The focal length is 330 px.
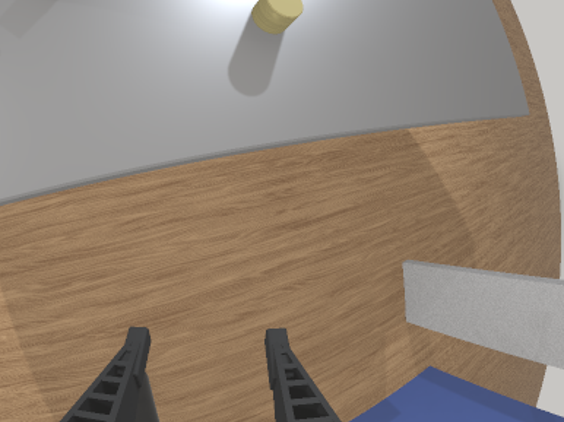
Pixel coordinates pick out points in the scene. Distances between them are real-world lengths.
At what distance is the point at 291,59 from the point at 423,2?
28.6 centimetres

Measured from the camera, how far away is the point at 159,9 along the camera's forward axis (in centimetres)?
21.5

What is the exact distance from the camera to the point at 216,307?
1.045 meters

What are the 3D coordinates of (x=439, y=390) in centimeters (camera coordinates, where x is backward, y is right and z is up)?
(-140.1, 85.2, -89.9)

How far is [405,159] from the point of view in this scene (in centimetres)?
148.2

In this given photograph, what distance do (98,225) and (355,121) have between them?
842mm

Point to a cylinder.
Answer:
(276, 9)

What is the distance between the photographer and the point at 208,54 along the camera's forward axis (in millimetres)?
234

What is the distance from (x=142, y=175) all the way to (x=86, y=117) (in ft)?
2.607

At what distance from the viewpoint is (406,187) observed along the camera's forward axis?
1.483 m

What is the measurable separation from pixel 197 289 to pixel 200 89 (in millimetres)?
881

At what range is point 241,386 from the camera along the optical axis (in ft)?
3.575

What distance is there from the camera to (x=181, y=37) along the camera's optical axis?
0.735 feet

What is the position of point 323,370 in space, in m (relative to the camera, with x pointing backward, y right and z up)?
(-1.264, 0.197, -0.658)

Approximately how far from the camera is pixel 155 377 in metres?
0.941
